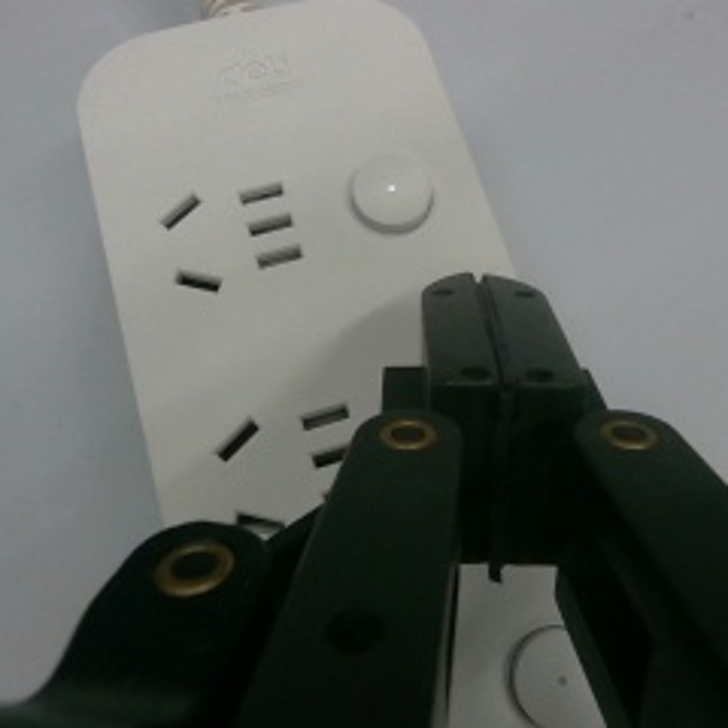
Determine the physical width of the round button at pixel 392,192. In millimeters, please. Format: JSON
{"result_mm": 14}
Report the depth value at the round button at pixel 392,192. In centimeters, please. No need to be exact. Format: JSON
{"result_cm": 12}
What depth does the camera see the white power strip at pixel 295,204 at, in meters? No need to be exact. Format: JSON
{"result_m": 0.12}
